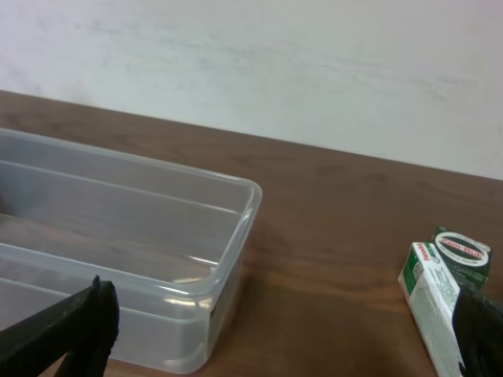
[request] How far is the container at [110, 241] from where the picture was taken?
[reply] Around 0.339m.
[request] How far ahead of your fingertips is the box at [434, 299], counting only the way the gripper faces?
[reply] Around 0.141m.
[request] I need to line up with the box at [434, 299]. How far sideways?
[reply] Right: 0.120m.
[request] Sideways adjustment for the container at [110, 241]?
[reply] Left: 0.176m.
